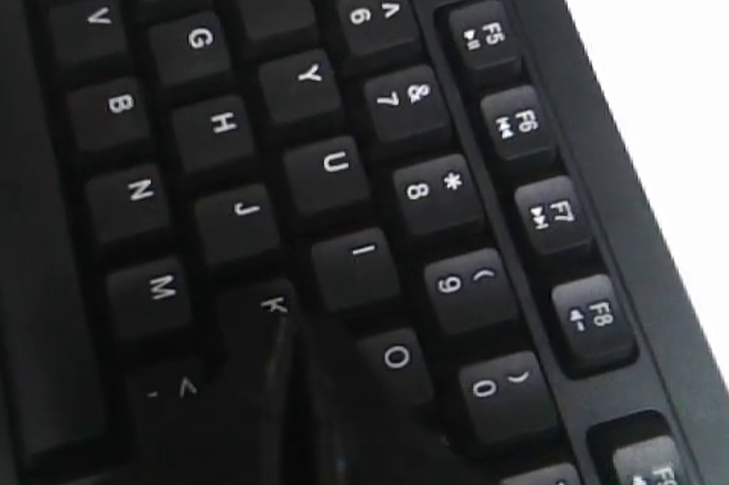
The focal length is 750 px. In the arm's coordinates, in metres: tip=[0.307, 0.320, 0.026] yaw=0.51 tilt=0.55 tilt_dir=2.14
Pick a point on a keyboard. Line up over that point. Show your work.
Keyboard: at (191, 104)
Spot straight below the gripper: (296, 399)
Gap right in the image ≈ -0.022 m
Gap up in the image ≈ 0.057 m
Image right, in the arm's axes = (cos(yaw), sin(yaw)) = (cos(0.51), sin(0.51)) = (0.873, 0.488)
Image up, in the arm's axes = (-sin(yaw), cos(yaw)) = (-0.488, 0.873)
Move = gap right · image right + gap up · image up = -0.022 · (0.873, 0.488) + 0.057 · (-0.488, 0.873) = (-0.047, 0.039) m
Goal = tip + move = (0.307, 0.320) + (-0.047, 0.039) = (0.260, 0.359) m
Distance to move = √((-0.047)² + 0.039²) = 0.061 m
Lined up already (within 0.02 m)? 0.061 ≥ 0.02, so no
